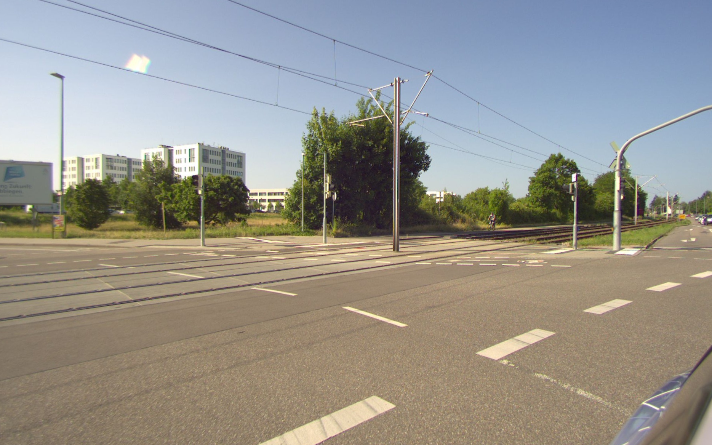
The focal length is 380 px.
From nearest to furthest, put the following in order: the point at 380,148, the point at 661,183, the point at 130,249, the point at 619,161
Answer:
the point at 130,249
the point at 619,161
the point at 380,148
the point at 661,183

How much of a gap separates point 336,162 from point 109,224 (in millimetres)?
68732

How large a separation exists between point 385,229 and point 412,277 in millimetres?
20636

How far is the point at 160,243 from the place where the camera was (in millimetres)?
18070

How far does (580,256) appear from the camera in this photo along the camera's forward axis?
13.8 meters

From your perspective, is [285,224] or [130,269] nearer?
[130,269]

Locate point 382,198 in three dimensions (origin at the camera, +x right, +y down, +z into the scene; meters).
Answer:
(2.27, -1.97, 32.29)

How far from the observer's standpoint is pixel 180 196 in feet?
126

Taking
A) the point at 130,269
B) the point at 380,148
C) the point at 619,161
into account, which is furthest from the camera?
the point at 380,148

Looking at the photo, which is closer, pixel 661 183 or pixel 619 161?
pixel 619 161

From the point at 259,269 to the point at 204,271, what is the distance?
147cm

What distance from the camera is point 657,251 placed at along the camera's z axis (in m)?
15.6

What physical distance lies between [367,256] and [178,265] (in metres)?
6.43

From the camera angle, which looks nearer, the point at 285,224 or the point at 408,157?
the point at 285,224

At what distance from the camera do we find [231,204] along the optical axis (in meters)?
42.8

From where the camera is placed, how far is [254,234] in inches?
922

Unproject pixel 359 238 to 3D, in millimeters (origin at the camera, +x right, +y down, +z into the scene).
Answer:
(176, 926, 23201)

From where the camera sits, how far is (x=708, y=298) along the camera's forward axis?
6717 mm

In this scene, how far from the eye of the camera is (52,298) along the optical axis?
713 cm

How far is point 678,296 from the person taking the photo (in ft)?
22.7

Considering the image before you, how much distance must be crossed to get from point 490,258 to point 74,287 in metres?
12.0

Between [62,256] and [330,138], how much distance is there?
686 inches

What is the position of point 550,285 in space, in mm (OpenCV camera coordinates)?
(4100, 1273, 8049)
